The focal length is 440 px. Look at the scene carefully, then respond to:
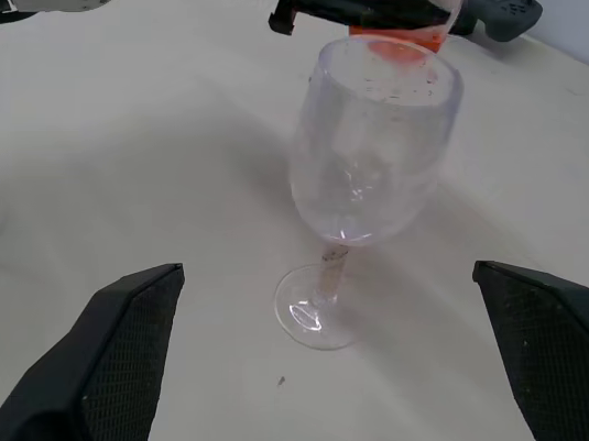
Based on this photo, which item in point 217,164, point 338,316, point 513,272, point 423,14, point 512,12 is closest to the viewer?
point 513,272

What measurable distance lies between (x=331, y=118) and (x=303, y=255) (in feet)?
0.523

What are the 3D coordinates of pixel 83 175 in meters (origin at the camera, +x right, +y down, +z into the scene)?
(-0.173, -0.037, 0.352)

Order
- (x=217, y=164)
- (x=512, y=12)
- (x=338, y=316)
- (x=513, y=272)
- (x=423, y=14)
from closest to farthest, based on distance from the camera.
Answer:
(x=513, y=272)
(x=423, y=14)
(x=338, y=316)
(x=217, y=164)
(x=512, y=12)

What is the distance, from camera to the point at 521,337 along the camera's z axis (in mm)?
85

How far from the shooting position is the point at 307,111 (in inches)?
7.48

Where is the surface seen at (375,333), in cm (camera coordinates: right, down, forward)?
(5.3, 7.5, 28.3)

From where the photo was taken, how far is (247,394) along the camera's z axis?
9.71 inches

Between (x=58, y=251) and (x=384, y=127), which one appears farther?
(x=58, y=251)

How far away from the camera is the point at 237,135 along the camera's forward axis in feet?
1.344

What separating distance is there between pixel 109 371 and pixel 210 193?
0.976ft

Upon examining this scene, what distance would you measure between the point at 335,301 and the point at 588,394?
233 mm

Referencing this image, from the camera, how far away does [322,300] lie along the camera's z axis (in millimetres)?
297

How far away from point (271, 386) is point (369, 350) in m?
0.067

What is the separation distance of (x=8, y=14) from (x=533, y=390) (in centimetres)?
31.6

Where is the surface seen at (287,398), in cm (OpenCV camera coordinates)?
(-0.4, 10.4, 24.7)

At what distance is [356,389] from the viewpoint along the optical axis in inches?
10.06

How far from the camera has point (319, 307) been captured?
292mm

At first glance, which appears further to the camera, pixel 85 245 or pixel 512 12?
pixel 512 12

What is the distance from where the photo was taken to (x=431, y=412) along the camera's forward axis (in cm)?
25.0

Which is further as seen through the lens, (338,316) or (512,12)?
(512,12)

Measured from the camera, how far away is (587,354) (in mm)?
67
